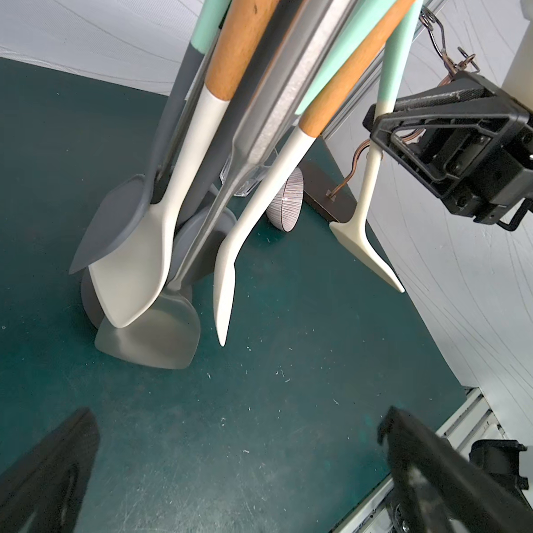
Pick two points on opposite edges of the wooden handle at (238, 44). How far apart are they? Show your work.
True size ≈ 1.5 cm
Opposite edges: (220, 35), (253, 51)
Size in pixels = √((253 - 220)² + (51 - 35)²) = 37 px
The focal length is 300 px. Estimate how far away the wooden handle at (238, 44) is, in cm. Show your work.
Distance from the camera = focal length × true size / size in pixels = 300 × 1.5 / 37 = 12.2 cm
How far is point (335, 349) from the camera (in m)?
0.499
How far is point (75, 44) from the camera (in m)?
0.472
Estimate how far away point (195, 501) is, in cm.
31.1
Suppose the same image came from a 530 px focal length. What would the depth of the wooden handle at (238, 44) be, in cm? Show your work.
Distance from the camera = focal length × true size / size in pixels = 530 × 1.5 / 37 = 21.5 cm
